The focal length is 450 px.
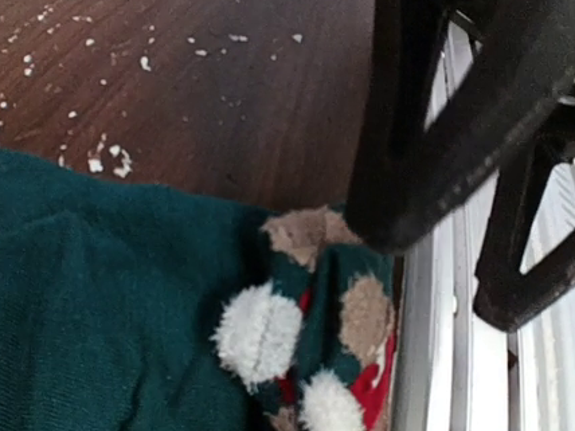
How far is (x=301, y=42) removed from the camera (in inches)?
7.61

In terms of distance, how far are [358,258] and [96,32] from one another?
0.389 feet

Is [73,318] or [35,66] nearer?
[73,318]

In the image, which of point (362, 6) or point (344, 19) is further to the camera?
point (362, 6)

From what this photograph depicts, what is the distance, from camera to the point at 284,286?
9.1 centimetres

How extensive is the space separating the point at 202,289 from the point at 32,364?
0.140 feet

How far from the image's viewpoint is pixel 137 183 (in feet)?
0.393

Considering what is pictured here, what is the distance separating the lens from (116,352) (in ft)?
0.274

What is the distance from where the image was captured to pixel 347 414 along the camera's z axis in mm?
78

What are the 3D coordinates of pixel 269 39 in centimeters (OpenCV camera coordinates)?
(-0.8, -7.5, 18.3)

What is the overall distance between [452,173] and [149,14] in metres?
0.139

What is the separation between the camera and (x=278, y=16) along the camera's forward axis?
19.6 centimetres

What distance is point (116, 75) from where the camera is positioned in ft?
0.443

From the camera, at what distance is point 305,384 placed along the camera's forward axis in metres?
0.083

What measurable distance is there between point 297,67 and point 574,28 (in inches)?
5.39

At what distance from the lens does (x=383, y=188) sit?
0.076 m

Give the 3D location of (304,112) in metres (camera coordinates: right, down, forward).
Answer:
(0.006, -0.039, 0.168)

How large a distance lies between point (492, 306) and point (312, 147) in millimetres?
84

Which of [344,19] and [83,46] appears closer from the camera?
[83,46]

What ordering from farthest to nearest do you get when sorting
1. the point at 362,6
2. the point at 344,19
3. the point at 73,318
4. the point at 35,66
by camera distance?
the point at 362,6 > the point at 344,19 > the point at 35,66 > the point at 73,318

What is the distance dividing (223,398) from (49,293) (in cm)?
4.2

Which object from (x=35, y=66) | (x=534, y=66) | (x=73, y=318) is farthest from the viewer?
(x=35, y=66)

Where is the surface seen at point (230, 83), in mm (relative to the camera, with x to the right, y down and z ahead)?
(-21, -47, 157)
